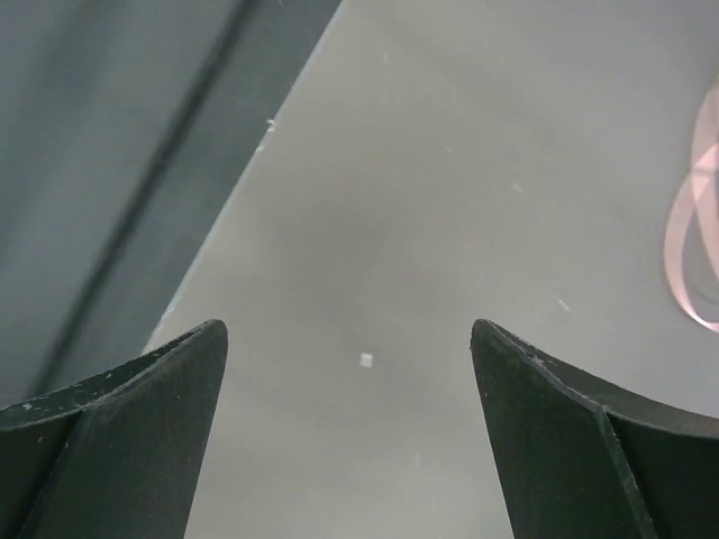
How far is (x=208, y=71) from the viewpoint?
0.722 feet

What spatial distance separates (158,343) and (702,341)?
405mm

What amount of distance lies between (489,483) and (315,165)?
26.7 centimetres

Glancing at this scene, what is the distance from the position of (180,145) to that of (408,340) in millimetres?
176

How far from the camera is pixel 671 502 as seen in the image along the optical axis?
0.190 ft

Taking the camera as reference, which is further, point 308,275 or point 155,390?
point 308,275

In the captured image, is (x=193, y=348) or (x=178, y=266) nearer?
(x=193, y=348)

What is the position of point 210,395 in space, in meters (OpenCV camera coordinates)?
(-0.045, 0.037, 0.132)

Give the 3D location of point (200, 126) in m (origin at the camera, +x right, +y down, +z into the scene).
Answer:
(-0.082, -0.076, 0.227)

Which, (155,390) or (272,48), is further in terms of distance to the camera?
(272,48)

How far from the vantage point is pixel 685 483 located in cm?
5.5

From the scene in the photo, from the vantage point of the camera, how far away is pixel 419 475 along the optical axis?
1.032 ft

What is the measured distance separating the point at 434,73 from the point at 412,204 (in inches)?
2.93

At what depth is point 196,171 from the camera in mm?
231

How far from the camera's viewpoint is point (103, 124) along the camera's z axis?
0.21 meters

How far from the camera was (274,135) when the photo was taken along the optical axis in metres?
0.23

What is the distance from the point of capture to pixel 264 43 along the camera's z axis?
22.5cm

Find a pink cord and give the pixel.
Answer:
(674,247)
